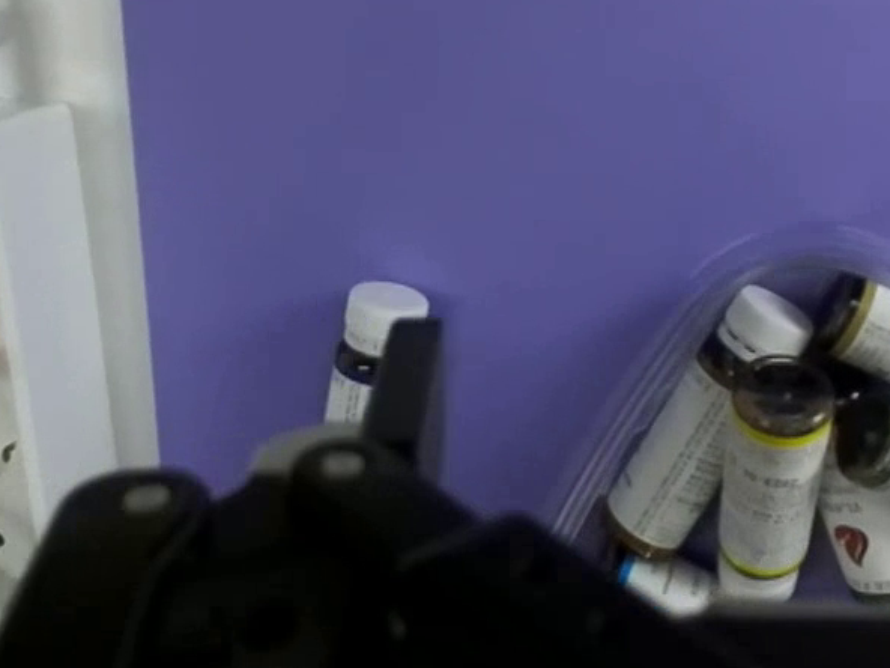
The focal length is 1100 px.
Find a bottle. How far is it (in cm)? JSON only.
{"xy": [671, 479], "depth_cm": 29.0}
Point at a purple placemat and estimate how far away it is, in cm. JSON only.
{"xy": [557, 39], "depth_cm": 28.8}
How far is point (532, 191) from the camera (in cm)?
30.1
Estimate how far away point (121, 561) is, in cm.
9.8
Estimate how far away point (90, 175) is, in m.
0.32
